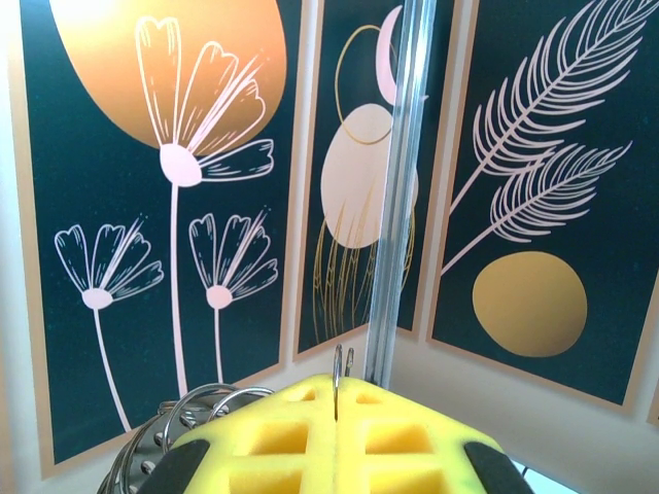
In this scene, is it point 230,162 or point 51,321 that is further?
point 230,162

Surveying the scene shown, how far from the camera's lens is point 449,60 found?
699 mm

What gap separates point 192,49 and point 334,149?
0.266m

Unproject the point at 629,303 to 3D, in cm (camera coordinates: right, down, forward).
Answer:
(43.6, 7.8, 58.1)

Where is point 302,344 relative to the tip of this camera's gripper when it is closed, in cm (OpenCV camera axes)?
(-4.3, 12.2, 57.9)

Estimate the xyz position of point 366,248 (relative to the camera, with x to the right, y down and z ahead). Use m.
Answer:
(0.072, -0.001, 0.766)

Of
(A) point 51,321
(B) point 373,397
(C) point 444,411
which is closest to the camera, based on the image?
(B) point 373,397

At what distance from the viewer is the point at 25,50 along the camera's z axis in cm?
31.9

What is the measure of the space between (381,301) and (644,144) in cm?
48.8

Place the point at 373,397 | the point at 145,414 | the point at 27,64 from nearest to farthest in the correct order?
the point at 373,397
the point at 27,64
the point at 145,414

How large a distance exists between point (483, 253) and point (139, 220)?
0.548m

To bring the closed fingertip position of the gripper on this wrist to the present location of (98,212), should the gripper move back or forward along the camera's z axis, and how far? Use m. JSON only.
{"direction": "forward", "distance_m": 0.292}

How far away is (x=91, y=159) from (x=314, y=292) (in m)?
0.391

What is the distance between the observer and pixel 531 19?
2.012ft

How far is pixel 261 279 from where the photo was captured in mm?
571

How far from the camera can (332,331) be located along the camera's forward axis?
733 mm

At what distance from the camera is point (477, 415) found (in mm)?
745

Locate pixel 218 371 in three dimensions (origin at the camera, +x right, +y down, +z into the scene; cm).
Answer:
(-14.5, 16.3, 54.3)

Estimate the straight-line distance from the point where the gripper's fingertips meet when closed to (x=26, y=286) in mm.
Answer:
369

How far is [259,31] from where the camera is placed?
0.485 m

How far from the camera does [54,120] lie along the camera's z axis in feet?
1.125

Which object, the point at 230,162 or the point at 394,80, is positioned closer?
the point at 230,162

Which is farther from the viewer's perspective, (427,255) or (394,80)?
(427,255)

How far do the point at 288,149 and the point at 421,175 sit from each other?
303 millimetres

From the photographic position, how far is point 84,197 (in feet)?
1.226

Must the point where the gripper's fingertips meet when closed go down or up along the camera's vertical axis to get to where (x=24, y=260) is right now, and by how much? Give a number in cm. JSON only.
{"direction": "up", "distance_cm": 2.4}

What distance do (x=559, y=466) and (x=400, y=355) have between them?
323mm
